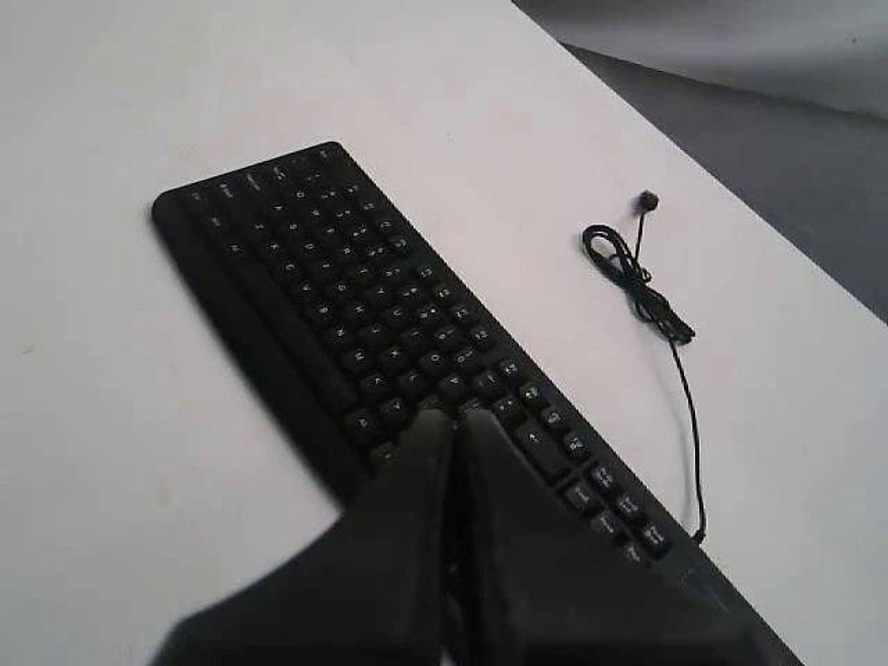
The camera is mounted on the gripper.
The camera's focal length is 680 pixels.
how far do I still have to push forward to be even with the keyboard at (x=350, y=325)
[A] 28 cm [B] 13 cm [C] 19 cm
[A]
In the photo, does the keyboard appear to the left of the hand?
[A] Yes [B] No
[A]
